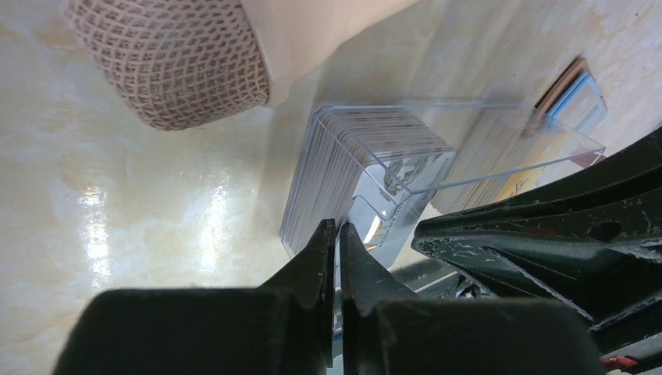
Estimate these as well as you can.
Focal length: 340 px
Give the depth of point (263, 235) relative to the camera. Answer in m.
Approximately 0.192 m.
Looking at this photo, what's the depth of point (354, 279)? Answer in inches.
I'd estimate 3.3 in.
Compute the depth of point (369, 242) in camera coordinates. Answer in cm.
That's 17.1 cm.
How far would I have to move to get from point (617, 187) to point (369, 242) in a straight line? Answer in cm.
Roughly 10.3 cm in a straight line.
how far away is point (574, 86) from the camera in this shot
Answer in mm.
The camera is 265 mm from point (574, 86).
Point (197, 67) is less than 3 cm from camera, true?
no
